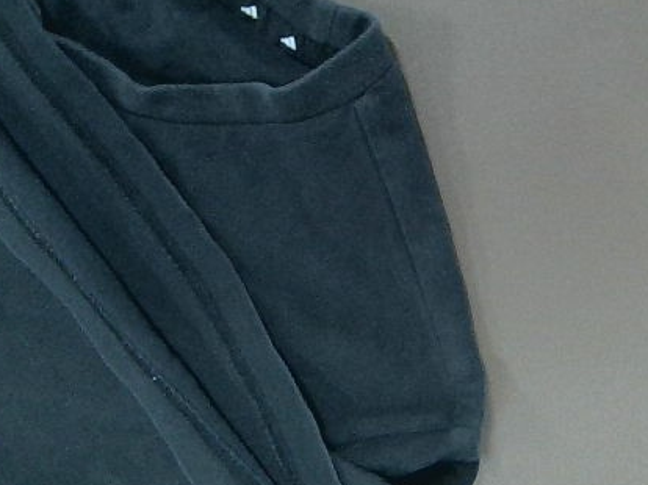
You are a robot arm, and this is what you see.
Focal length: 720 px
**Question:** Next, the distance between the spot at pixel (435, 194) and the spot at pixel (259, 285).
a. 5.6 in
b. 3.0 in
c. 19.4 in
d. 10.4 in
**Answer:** b. 3.0 in

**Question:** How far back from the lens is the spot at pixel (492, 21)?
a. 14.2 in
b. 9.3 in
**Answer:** b. 9.3 in

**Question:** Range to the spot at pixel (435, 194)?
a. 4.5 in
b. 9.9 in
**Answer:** b. 9.9 in

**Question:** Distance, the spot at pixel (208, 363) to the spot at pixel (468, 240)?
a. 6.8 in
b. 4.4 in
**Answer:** b. 4.4 in

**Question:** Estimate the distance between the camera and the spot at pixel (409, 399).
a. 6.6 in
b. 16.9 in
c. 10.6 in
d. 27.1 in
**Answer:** c. 10.6 in

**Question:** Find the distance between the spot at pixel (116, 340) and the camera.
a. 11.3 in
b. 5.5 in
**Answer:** a. 11.3 in

